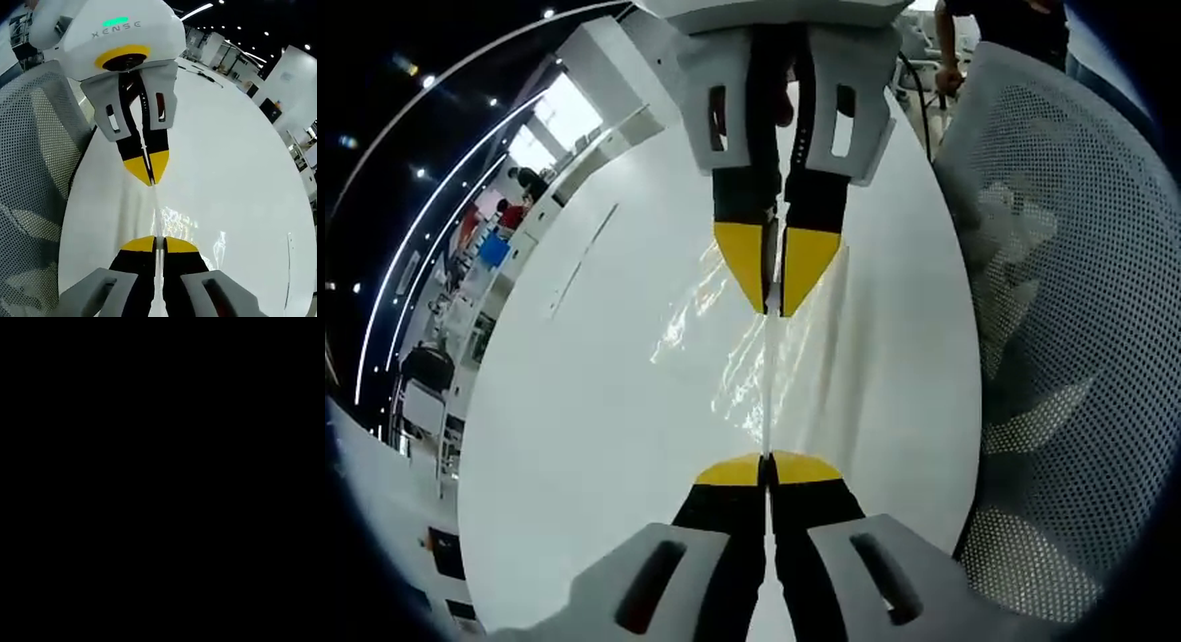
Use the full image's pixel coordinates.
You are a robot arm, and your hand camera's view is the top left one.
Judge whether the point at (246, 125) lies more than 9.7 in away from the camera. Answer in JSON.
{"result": true}
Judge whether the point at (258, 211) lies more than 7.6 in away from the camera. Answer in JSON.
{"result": true}
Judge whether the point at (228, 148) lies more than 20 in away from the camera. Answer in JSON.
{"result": false}
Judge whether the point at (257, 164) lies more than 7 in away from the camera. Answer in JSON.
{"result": true}
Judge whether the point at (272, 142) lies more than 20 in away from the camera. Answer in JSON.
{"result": true}
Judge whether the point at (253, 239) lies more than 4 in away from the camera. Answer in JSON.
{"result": true}
